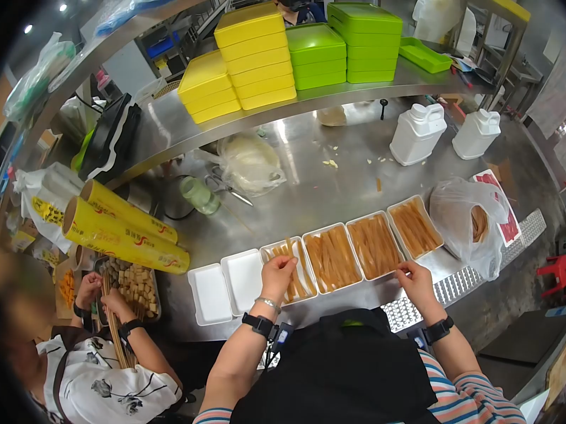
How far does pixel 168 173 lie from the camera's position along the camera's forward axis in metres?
0.799

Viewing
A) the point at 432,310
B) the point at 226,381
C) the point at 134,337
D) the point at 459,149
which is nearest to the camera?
the point at 226,381

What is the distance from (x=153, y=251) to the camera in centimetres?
47.2

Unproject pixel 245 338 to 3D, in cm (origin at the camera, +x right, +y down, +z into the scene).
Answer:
(-7.3, 23.2, 34.9)

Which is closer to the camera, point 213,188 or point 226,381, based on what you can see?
point 226,381

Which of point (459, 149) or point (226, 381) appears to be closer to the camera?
point (226, 381)

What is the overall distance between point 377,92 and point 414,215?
1.155 ft

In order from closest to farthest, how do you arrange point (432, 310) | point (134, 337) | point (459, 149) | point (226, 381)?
point (226, 381) → point (432, 310) → point (134, 337) → point (459, 149)

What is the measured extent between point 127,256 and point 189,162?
478 mm

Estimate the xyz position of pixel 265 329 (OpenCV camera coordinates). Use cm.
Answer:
(-3.9, 22.4, 37.4)

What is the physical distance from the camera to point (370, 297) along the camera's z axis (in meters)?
0.502

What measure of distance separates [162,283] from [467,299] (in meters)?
1.663

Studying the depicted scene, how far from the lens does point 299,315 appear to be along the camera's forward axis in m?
0.528

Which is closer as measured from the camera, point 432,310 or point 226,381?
point 226,381

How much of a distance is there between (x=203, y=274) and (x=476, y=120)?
0.952 metres

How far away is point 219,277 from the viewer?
1.864ft

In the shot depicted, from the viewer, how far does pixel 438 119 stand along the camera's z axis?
17.88 inches

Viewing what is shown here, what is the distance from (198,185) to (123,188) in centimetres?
29.1

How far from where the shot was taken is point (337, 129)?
0.732m

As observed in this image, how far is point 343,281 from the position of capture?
0.516 meters

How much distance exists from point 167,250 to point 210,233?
0.498 ft

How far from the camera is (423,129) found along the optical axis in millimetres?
456

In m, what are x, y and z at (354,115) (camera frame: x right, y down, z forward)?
(0.282, -0.391, 0.778)
